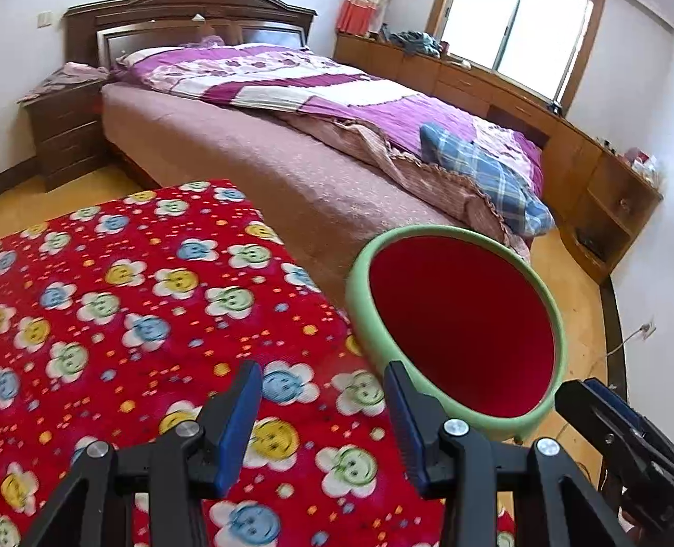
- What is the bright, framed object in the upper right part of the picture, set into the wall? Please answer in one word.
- Window
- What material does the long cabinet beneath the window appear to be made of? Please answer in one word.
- Wood
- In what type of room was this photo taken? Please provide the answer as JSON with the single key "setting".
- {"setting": "bedroom"}
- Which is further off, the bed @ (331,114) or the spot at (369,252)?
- the bed @ (331,114)
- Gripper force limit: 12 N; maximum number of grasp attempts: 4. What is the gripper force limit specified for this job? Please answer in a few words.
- 12 N
